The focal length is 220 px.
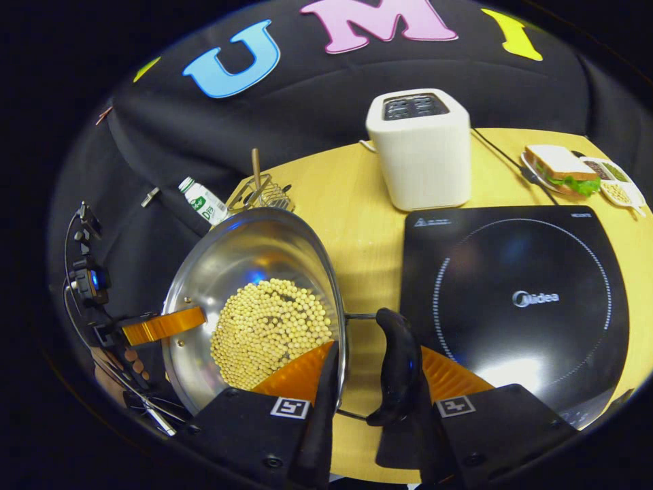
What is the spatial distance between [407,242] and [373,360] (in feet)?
0.53

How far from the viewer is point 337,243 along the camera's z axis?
0.36 meters

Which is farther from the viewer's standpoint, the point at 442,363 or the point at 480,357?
the point at 480,357

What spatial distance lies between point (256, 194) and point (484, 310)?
0.40m

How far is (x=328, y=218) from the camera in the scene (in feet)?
1.34

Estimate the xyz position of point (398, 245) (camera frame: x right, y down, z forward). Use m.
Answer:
(0.103, 0.000, 0.303)

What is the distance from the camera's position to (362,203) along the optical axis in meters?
0.39

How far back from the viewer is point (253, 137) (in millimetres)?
650

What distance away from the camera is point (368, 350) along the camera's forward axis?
217mm

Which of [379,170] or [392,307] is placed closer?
[392,307]

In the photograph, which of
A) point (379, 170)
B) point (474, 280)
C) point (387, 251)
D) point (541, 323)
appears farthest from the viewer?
point (379, 170)

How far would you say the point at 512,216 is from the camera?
0.18 metres

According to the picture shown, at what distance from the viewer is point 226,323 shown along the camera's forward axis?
238 millimetres

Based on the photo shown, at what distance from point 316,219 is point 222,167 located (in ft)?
1.93

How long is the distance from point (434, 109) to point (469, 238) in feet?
0.62

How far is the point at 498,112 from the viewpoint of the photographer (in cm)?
37.5

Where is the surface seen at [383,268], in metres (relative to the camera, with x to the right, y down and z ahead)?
(0.078, 0.037, 0.290)

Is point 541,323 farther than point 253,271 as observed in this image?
No

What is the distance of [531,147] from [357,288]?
16.75 inches

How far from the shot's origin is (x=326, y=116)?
0.55 meters

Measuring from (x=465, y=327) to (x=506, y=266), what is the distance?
3.25 inches

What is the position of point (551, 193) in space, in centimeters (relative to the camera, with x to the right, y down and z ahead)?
(34.5, -10.0, 19.4)

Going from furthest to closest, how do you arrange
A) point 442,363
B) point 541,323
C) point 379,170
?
point 379,170, point 541,323, point 442,363
